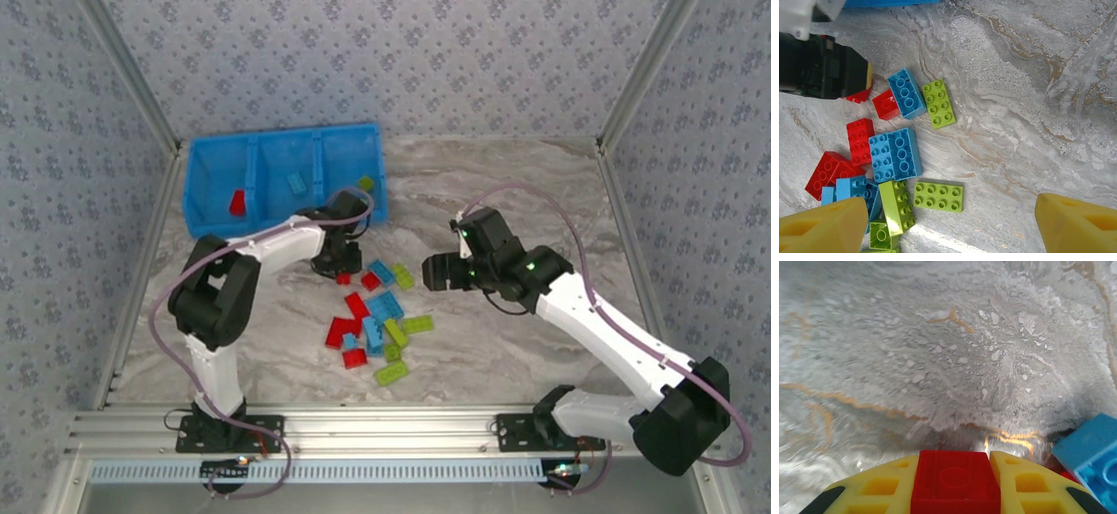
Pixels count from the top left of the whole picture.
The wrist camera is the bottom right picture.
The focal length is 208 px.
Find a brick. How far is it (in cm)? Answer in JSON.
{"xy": [954, 485], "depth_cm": 7.1}
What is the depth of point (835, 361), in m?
0.094
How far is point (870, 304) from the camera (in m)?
0.090
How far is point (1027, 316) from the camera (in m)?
0.095
